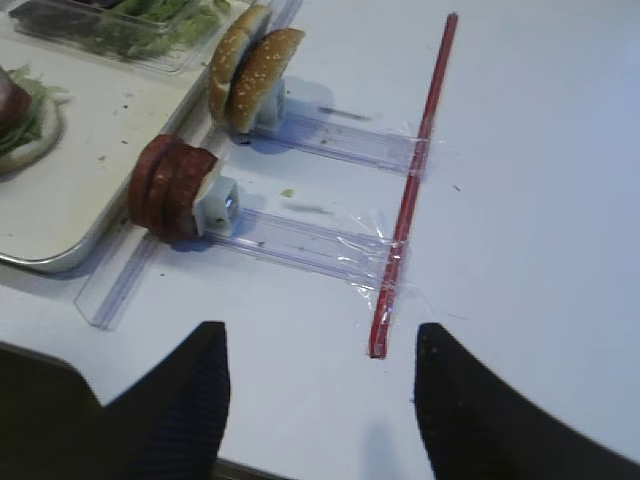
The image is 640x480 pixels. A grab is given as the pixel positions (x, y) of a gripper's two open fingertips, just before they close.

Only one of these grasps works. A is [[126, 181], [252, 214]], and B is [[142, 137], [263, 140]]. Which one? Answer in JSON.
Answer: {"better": "A", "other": "misses"}

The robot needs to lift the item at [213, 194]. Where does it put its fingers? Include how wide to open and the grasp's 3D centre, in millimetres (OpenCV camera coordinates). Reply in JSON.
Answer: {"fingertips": [[110, 213], [251, 183]], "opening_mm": 90, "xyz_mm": [-91, -18, 318]}

